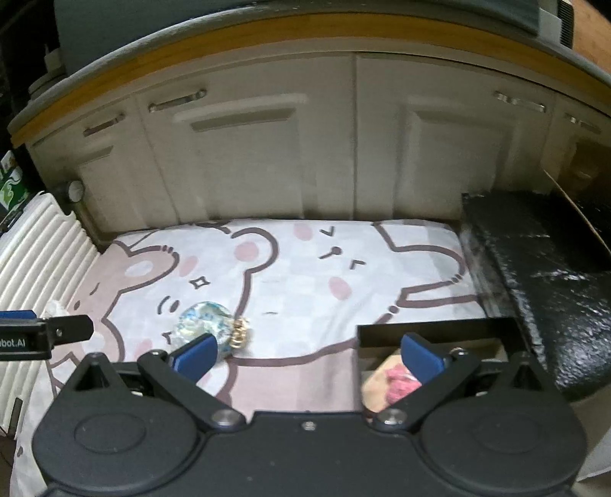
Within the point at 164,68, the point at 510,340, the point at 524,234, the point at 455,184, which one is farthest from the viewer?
the point at 455,184

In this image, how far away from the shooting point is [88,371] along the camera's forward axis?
6.5 cm

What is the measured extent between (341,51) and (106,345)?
53.7 cm

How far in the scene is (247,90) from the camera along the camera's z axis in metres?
0.34

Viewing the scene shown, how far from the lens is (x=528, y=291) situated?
10.66 inches

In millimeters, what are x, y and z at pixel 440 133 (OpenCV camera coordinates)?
(197, -199, 366)

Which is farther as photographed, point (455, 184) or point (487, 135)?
point (455, 184)

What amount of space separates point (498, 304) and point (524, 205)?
20.1 cm

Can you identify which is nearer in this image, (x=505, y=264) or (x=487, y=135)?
(x=505, y=264)

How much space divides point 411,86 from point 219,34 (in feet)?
0.86

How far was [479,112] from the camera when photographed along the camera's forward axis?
1.076 ft

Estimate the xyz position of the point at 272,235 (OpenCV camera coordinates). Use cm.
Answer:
(-6.5, -5.0, 48.1)

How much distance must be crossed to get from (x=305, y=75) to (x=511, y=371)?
39.2 centimetres

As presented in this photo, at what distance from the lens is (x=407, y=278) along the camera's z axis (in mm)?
398

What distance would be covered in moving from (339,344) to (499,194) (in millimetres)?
368

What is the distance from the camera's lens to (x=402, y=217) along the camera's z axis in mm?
491

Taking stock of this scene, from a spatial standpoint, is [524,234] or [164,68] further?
[524,234]

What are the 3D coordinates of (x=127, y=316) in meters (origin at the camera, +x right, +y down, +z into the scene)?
(-0.295, 0.083, 0.382)

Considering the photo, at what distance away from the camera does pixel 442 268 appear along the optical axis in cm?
40.7

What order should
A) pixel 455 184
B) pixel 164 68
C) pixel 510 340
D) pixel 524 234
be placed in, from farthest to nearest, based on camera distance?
pixel 455 184 > pixel 524 234 > pixel 164 68 > pixel 510 340

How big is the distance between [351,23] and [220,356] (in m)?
0.43

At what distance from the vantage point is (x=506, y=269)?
30.2cm

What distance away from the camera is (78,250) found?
0.45 metres
